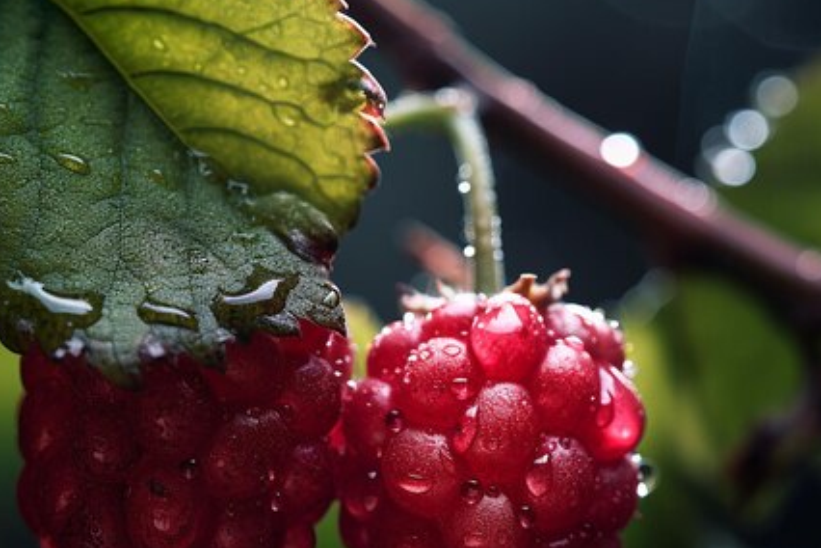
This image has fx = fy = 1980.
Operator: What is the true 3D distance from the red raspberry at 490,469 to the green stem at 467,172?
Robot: 0.026 m
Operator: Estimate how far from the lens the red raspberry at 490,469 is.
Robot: 0.117 m
